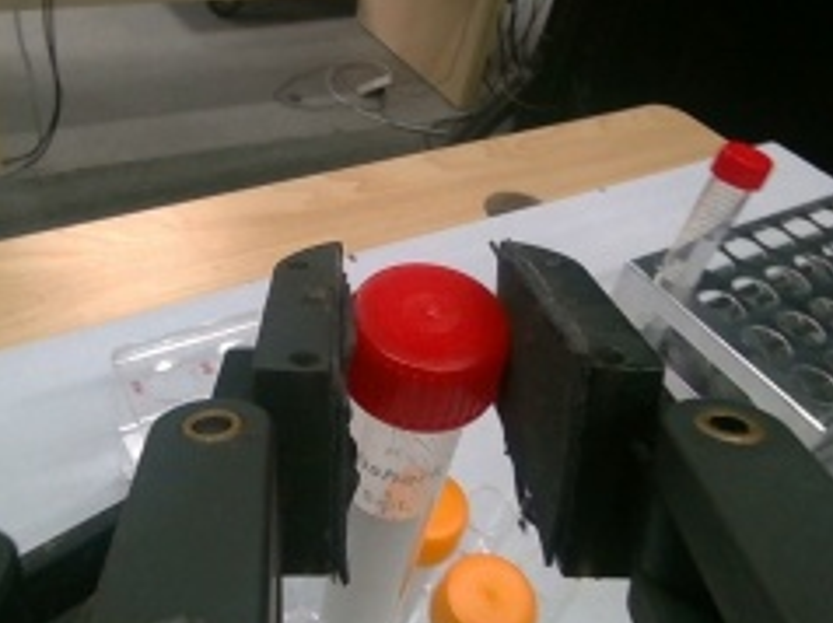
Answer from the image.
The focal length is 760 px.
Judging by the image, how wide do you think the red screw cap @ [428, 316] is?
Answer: 1.9 centimetres
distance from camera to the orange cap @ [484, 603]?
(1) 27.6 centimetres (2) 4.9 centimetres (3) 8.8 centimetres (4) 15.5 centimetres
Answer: 4
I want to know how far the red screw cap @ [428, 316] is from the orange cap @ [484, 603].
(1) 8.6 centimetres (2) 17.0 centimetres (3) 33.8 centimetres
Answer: 1
